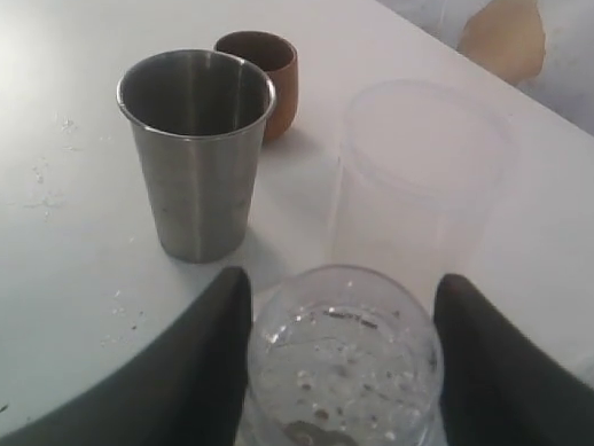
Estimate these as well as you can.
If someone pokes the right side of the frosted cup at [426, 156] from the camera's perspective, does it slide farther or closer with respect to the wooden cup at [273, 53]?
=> closer
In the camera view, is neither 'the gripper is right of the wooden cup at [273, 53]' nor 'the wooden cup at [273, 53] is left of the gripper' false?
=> yes
